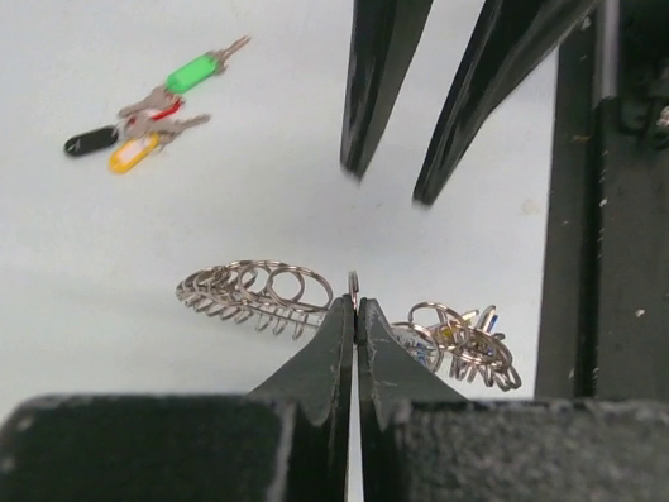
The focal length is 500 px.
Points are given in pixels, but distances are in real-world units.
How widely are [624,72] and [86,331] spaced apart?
0.490 metres

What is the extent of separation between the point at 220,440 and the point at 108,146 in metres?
0.457

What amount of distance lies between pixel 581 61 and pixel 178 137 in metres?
0.366

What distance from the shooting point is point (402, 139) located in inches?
16.35

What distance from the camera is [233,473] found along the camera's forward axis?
32mm

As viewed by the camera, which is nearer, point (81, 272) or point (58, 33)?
point (81, 272)

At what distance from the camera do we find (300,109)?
0.433 metres

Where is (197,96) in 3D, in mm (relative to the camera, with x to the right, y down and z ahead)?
(-122, -138, 446)

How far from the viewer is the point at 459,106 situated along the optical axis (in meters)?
0.108

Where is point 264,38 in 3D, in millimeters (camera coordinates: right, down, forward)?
(-64, -197, 459)

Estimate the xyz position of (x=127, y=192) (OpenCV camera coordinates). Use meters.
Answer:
(-0.174, -0.049, 0.424)

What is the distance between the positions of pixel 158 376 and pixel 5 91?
1.012ft

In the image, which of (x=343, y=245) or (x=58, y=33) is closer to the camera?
(x=343, y=245)

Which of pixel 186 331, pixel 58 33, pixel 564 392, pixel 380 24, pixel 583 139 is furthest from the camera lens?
pixel 58 33

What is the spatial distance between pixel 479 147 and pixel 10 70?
17.19 inches

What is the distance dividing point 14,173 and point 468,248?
39.1 centimetres

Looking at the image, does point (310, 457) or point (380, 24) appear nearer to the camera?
point (310, 457)

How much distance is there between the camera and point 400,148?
16.27 inches

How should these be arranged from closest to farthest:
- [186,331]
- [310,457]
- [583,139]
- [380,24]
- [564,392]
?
[310,457] → [380,24] → [564,392] → [186,331] → [583,139]

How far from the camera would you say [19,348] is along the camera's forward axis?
0.390m

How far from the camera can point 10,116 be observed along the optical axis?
0.457 m

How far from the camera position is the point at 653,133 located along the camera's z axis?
38.7 centimetres

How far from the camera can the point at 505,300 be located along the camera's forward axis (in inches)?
14.55
